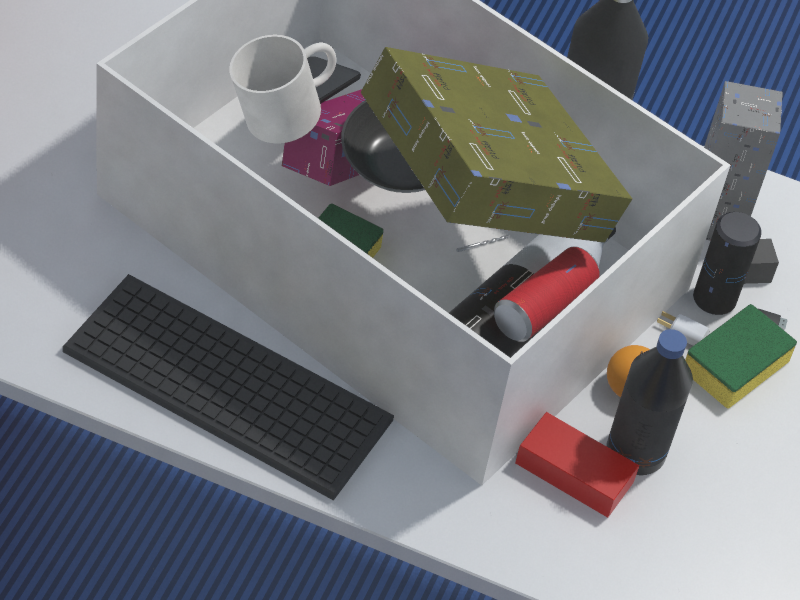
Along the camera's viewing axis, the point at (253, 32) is 2.6 metres out.
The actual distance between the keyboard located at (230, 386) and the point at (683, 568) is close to 0.5 metres.
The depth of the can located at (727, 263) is 2.5 metres.
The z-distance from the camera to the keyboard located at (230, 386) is 2.4 metres.
